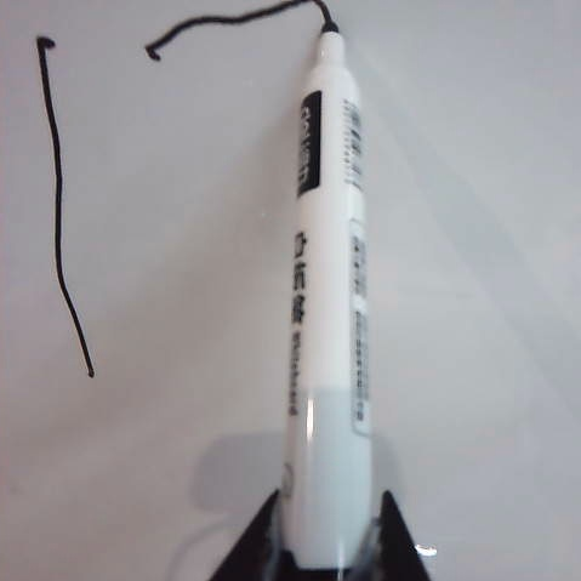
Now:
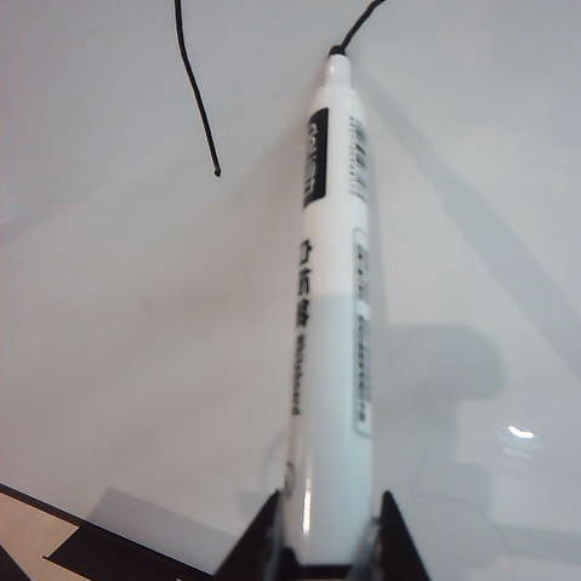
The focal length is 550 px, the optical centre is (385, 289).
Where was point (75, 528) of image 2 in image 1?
out of view
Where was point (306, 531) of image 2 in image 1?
moved
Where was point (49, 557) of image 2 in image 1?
out of view
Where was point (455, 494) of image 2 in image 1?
out of view
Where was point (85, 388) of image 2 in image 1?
out of view
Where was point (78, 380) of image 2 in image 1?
out of view
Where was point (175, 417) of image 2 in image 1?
out of view
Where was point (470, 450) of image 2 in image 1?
out of view
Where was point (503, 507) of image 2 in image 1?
out of view
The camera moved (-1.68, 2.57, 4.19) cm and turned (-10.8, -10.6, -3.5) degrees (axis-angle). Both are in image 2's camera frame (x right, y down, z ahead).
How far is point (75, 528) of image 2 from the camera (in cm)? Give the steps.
Same point in image 1: out of view, so can't triangulate
Depth by eye ≈ 50.6 cm
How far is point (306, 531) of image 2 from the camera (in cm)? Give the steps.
Same point in image 1: it moved, so can't triangulate
Depth by eye ≈ 8.5 cm
